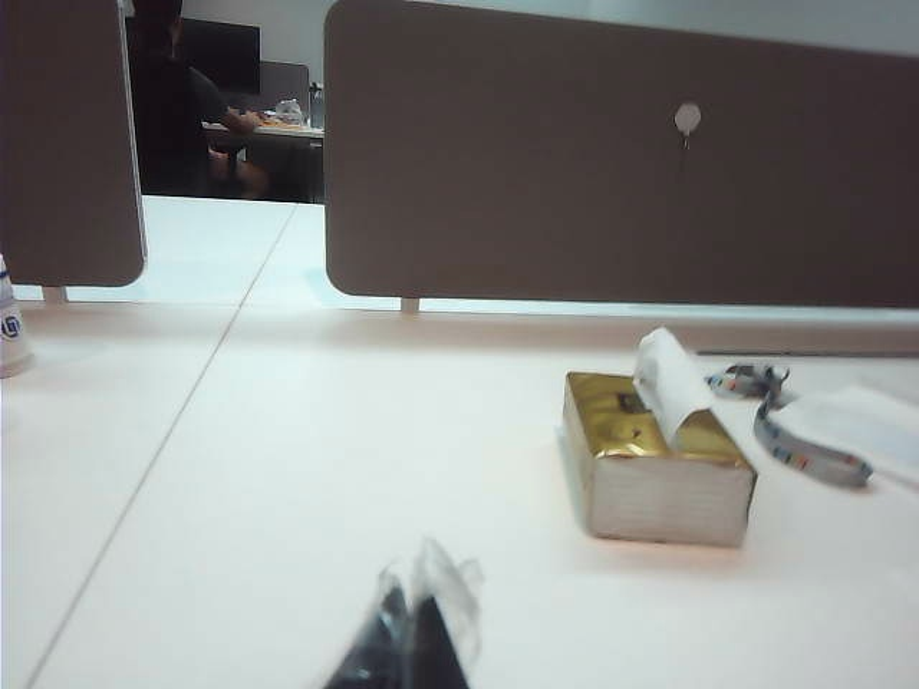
> Robot, how far forward along the gripper's axis is the white tissue at (671, 386) from your fingertips? Use a full sentence.
Along where the gripper points, the separation between its tips and the white tissue at (671, 386) is 11.5 in.
> Operator check: the white tissue at (671, 386) left or right of TCP? Use a full sentence.
In this image, the white tissue at (671, 386) sits on the gripper's right.
